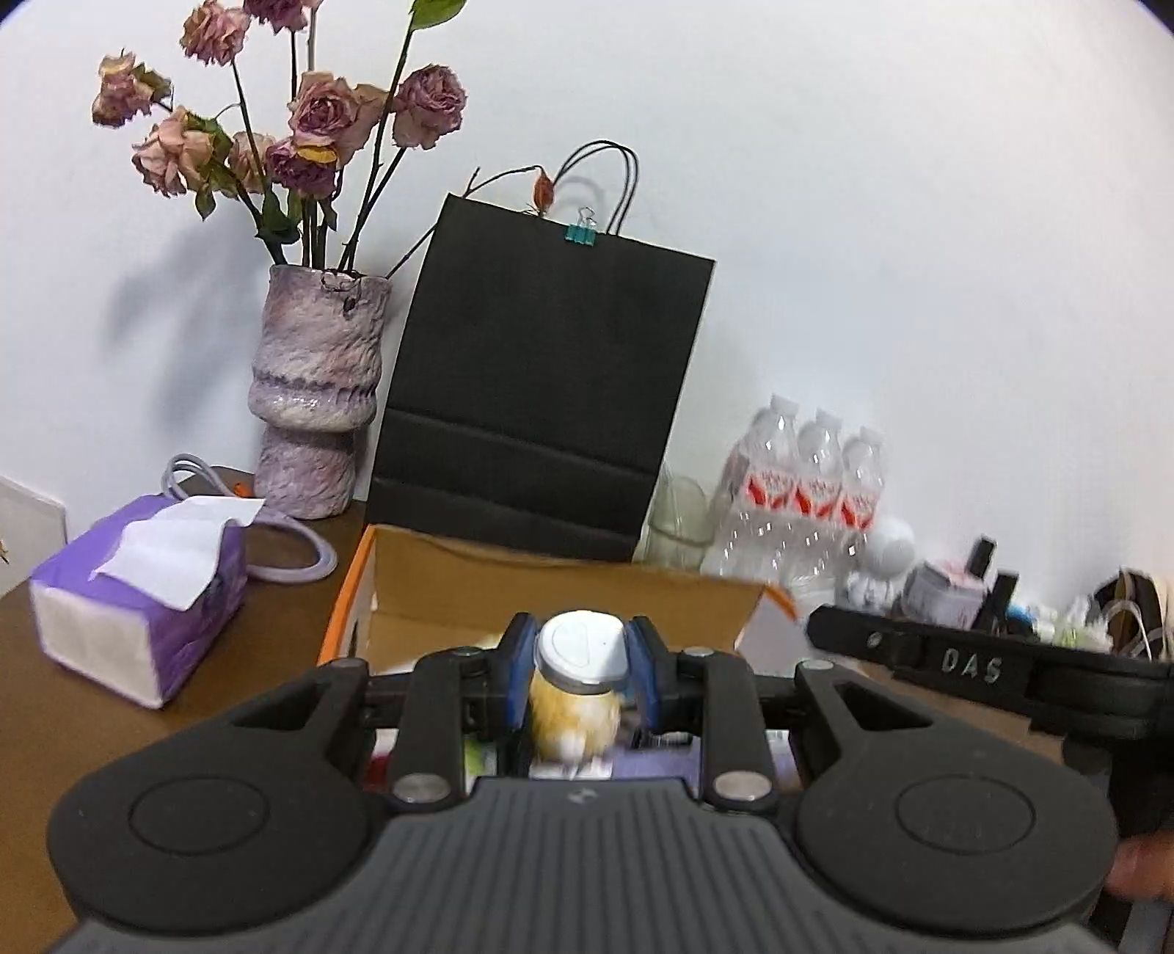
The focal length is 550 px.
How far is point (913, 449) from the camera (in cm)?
63.0
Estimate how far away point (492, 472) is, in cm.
49.0
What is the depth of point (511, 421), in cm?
48.0
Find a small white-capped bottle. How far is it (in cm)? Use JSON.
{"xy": [580, 650], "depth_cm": 13.5}
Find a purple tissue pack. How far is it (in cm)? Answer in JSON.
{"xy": [140, 588], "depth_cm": 21.0}
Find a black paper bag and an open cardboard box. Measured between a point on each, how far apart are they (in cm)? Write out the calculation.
Black paper bag: pixel (544, 382), depth ≈ 47.4 cm
Open cardboard box: pixel (558, 595), depth ≈ 40.5 cm
Difference in the image plane ≈ 17.4 cm
Depth difference = 47.4 - 40.5 = 6.9 cm
Straight-line distance = √(difference in the image plane² + depth difference²) = √(17.4² + 6.9²) = 18.7 cm
